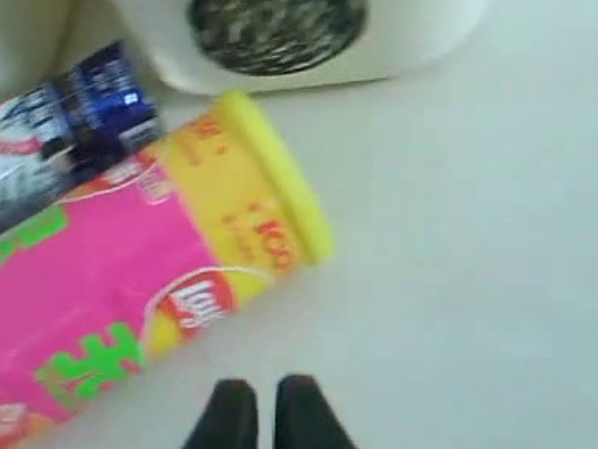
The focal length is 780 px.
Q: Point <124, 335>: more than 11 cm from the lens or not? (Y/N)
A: Y
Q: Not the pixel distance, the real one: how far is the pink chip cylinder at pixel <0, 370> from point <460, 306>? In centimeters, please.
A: 16.2 cm
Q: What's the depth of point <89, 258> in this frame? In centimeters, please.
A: 25.5 cm
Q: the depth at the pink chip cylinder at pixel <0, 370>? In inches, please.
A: 9.9 in
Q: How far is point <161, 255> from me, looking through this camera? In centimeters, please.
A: 25.5 cm
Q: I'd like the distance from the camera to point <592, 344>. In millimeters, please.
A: 276 mm
